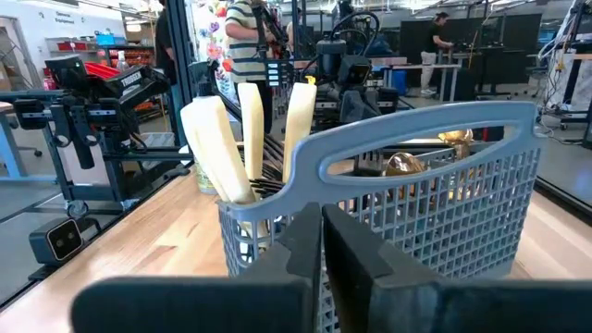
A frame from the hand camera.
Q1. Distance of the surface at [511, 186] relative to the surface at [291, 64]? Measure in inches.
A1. About 82.8 in.

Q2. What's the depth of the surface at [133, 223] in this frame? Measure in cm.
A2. About 48.7 cm.

